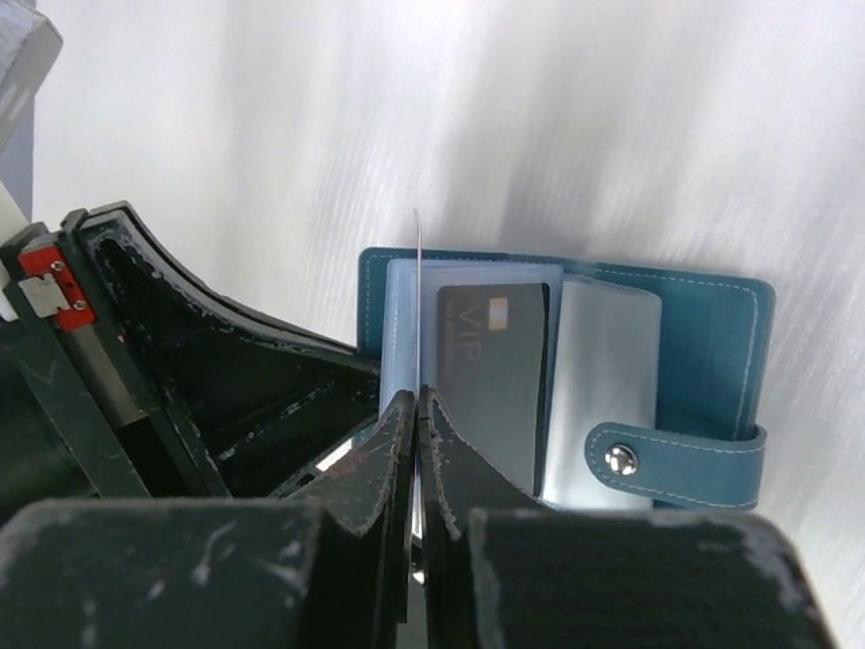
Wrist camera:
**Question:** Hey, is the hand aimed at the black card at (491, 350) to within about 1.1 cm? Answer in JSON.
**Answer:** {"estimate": false}

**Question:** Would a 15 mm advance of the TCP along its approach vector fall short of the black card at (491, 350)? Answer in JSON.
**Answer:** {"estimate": true}

